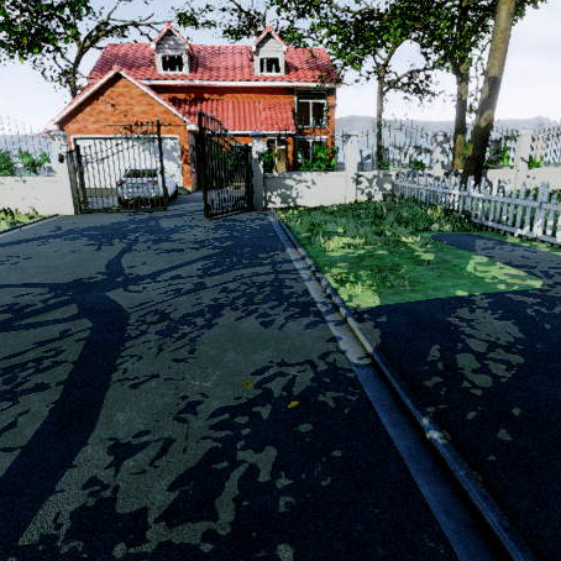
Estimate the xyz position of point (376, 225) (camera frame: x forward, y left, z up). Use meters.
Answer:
(9.40, -2.32, 1.34)

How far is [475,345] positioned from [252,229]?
23.3 ft

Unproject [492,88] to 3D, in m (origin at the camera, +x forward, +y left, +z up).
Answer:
(12.26, -6.83, 6.20)

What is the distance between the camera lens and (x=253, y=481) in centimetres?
225

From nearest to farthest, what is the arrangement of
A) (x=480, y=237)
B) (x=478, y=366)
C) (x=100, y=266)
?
1. (x=478, y=366)
2. (x=100, y=266)
3. (x=480, y=237)

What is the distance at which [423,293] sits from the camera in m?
4.98

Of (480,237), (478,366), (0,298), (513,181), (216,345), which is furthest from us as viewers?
(513,181)

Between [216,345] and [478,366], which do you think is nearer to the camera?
[478,366]

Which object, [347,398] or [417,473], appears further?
[347,398]

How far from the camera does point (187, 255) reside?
7391 millimetres

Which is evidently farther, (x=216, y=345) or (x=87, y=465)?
(x=216, y=345)

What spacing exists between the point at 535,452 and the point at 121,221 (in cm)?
1126

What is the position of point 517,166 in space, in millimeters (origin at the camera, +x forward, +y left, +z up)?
(14449, -8926, 4329)

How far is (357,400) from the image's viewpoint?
9.75 feet

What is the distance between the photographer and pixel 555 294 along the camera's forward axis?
4644 millimetres

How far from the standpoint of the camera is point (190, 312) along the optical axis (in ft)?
15.3

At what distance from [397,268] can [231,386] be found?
3776mm

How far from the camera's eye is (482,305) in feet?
14.6

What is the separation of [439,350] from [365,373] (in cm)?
79

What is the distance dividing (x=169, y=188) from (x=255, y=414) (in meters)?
14.9

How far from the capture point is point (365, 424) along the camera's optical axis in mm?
2713

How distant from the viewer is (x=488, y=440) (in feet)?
8.16

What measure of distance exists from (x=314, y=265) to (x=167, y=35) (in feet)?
77.8
